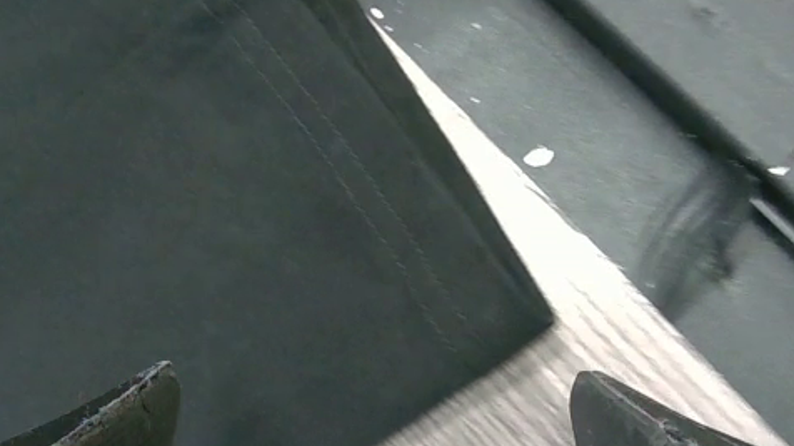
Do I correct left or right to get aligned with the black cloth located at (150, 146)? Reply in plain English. From the hand's current position, the black cloth located at (150, 146) is to the left.
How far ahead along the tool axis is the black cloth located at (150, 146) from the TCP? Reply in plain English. Looking down the gripper's axis, the fingertips are behind the black cloth located at (150, 146) by 7.5 cm.
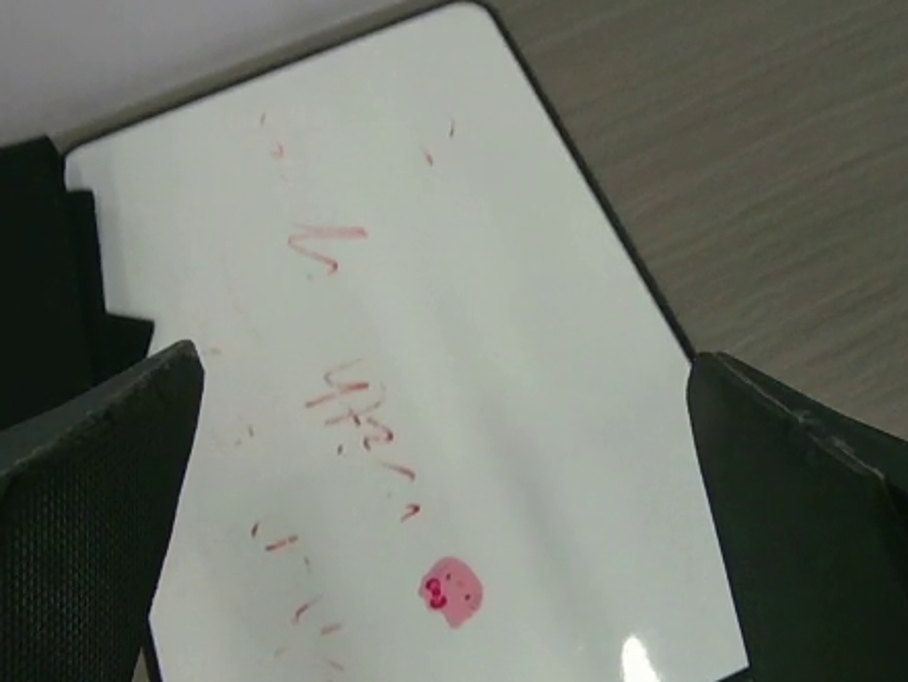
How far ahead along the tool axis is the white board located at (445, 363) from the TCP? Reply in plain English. Looking down the gripper's axis, the fingertips are behind the white board located at (445, 363) by 14.8 cm.
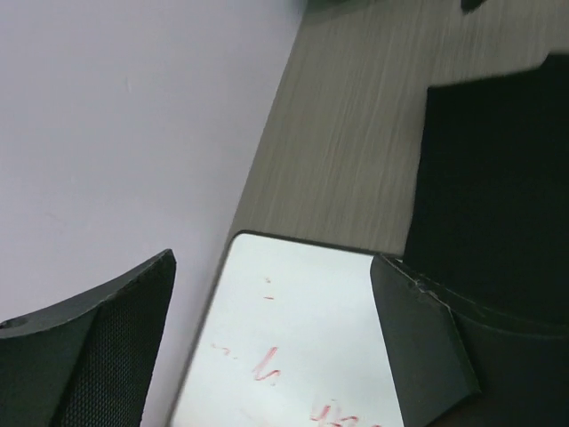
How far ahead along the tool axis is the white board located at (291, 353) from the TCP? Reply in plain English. Looking down the gripper's axis, the fingertips are behind the white board located at (291, 353) by 4.5 cm.
